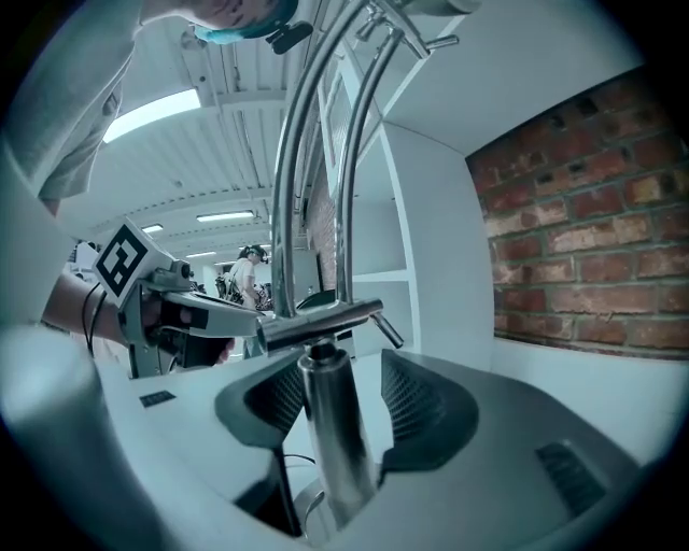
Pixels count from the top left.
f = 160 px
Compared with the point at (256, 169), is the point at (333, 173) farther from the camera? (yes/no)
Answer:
No
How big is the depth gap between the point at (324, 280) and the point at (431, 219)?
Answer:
~218.6 cm
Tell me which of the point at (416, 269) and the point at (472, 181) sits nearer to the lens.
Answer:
The point at (416, 269)
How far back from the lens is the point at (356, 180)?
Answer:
~35.9 cm
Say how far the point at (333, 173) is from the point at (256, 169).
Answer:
~269.1 cm
